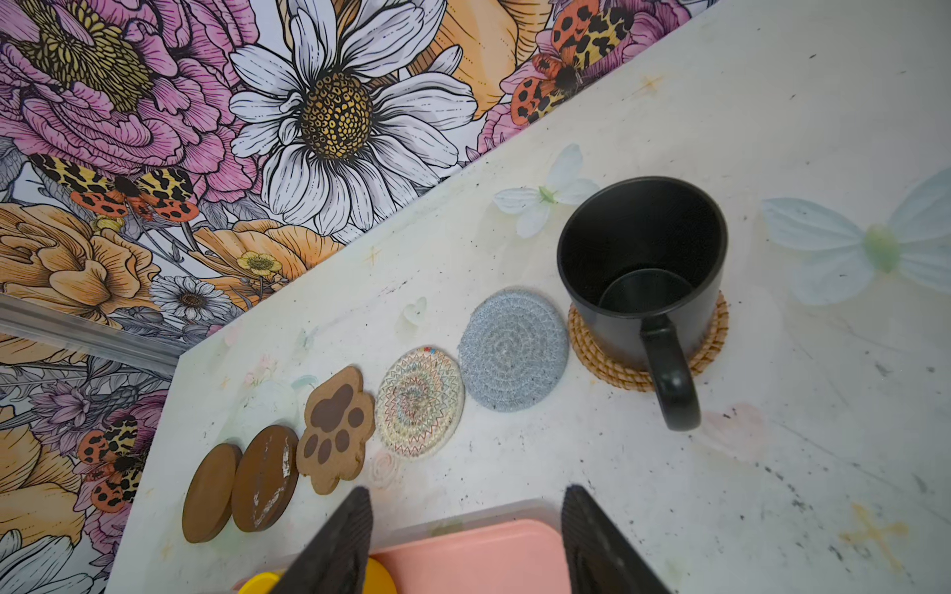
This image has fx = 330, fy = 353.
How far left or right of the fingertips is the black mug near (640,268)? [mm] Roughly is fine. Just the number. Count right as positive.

+136

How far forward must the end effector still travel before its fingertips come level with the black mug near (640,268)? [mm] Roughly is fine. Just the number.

178

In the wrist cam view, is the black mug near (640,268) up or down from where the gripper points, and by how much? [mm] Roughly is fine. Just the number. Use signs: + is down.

-3

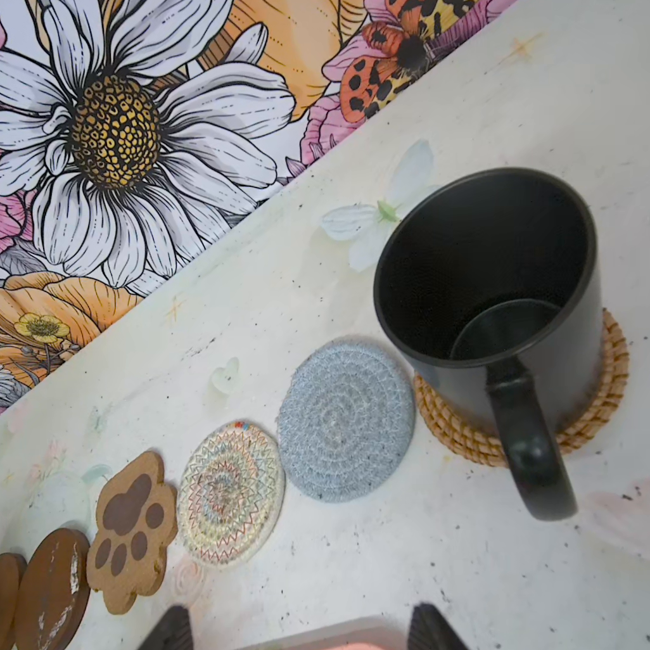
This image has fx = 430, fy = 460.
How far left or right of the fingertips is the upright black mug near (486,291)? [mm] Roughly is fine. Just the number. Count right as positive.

+105

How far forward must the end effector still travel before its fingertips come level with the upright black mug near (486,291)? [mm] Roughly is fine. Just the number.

165

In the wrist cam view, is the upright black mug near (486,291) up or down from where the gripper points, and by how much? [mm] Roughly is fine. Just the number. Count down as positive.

-26

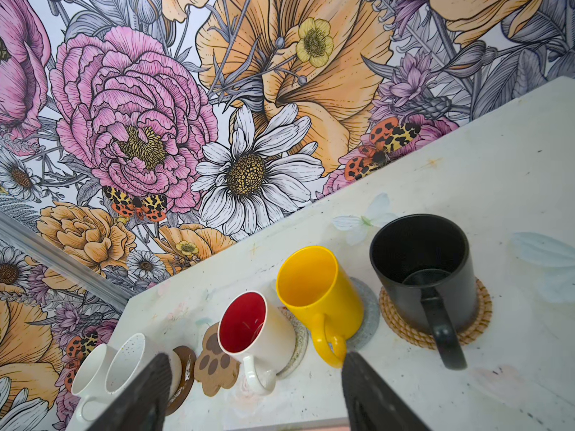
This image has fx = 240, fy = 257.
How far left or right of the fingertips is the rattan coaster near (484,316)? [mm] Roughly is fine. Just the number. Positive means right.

+236

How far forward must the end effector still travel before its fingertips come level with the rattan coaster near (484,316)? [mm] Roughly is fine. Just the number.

118

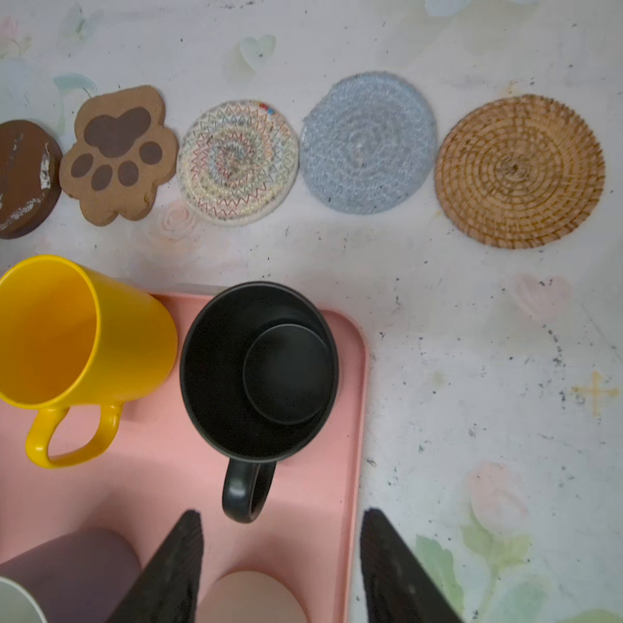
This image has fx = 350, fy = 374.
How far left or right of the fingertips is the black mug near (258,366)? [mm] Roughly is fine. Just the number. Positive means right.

-14

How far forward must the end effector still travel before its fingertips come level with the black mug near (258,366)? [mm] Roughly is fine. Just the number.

163

